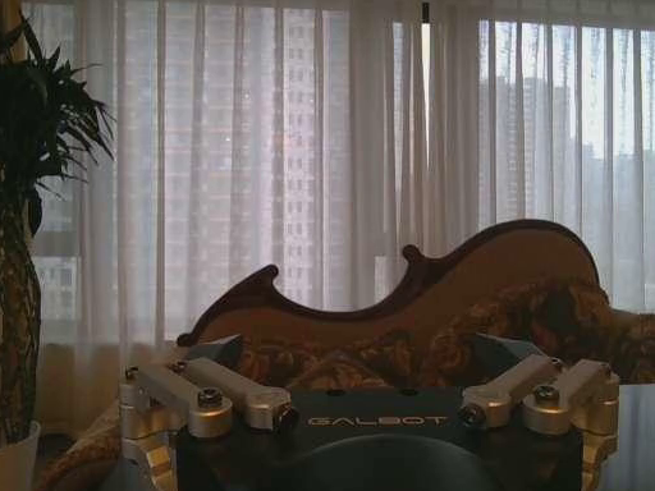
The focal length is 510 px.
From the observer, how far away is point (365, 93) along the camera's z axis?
2.594 m

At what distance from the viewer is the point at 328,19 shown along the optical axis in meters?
2.556

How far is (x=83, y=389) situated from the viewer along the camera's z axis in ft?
8.181

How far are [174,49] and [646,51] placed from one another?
2604 millimetres

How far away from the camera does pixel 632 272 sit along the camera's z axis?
2799 mm

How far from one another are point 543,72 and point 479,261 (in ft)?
4.497

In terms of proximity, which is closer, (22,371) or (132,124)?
(22,371)

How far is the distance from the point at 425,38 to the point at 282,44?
2.522 ft

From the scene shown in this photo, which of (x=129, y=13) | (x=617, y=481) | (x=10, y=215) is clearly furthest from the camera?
(x=129, y=13)

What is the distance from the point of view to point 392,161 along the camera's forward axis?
2623mm

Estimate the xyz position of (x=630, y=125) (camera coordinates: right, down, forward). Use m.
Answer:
(1.711, -0.677, 2.786)

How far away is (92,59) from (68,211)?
2.477ft

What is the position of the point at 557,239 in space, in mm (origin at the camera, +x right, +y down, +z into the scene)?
(947, -24, 2061)

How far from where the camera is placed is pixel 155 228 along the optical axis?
248.8cm

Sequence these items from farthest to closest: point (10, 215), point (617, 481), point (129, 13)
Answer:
point (129, 13) > point (10, 215) > point (617, 481)

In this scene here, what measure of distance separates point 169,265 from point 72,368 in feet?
2.263

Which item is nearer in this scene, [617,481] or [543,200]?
[617,481]

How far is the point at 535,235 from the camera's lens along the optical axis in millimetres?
2053

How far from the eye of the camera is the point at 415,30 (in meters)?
2.627

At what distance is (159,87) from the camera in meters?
2.468

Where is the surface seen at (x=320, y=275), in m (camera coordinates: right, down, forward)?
(-0.037, 0.152, 2.593)

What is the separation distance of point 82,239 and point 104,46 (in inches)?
37.56
